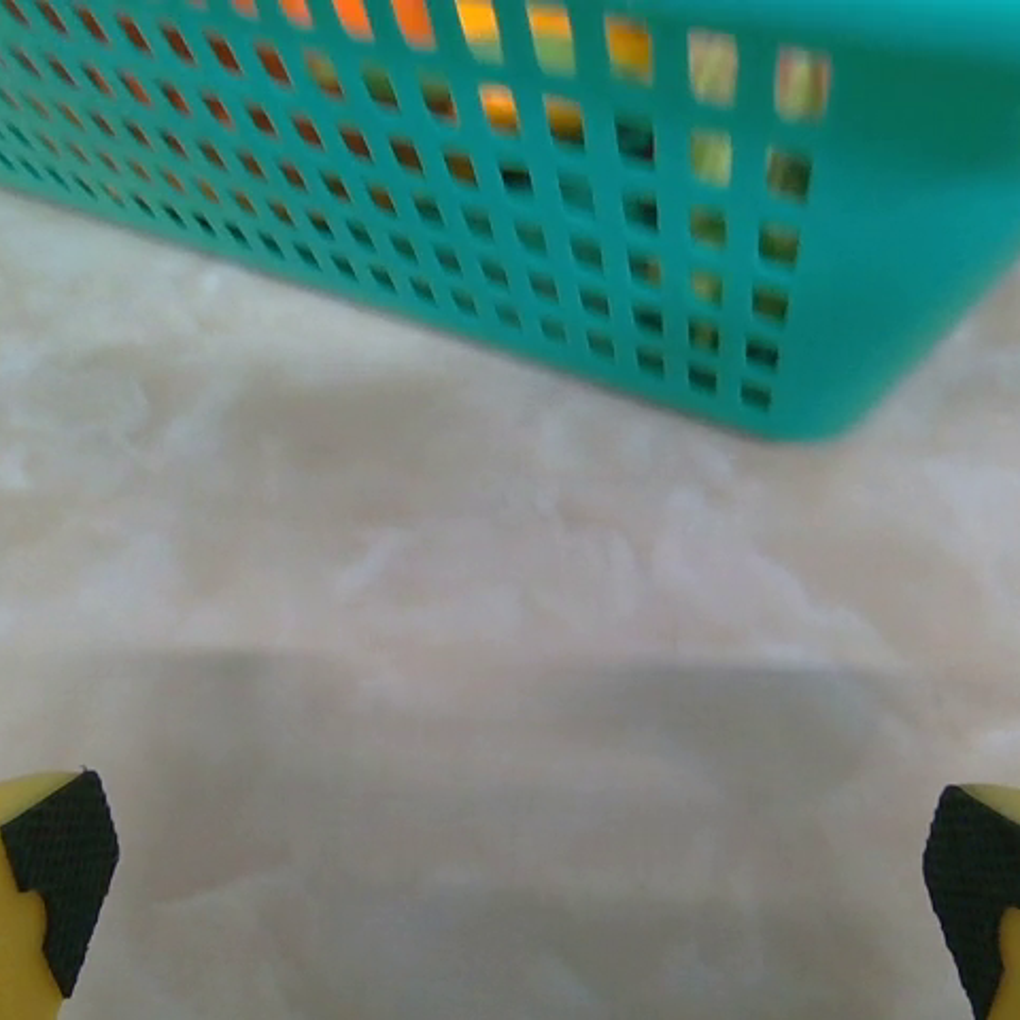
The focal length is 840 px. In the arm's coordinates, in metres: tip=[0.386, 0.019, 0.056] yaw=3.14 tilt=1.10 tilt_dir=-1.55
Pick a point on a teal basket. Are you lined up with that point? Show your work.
Teal basket: at (734, 239)
Spot straight below the gripper: (530, 908)
Offset right in the picture: about 0.033 m
Offset up in the picture: about 0.076 m
Picture right, in the arm's axes = (cos(yaw), sin(yaw)) = (cos(3.14), sin(3.14)) = (-1.000, 0.002)
Picture up, in the arm's axes = (-sin(yaw), cos(yaw)) = (-0.002, -1.000)
Move = offset right * picture right + offset up * picture up = 0.033 * (-1.000, 0.002) + 0.076 * (-0.002, -1.000) = (-0.033, -0.076) m
Goal = tip + move = (0.386, 0.019) + (-0.033, -0.076) = (0.353, -0.057) m
Distance to move = sqrt((-0.033)^2 + (-0.076)^2) = 0.083 m
Lined up (within 0.02 m)? 0.083 >= 0.02, so no
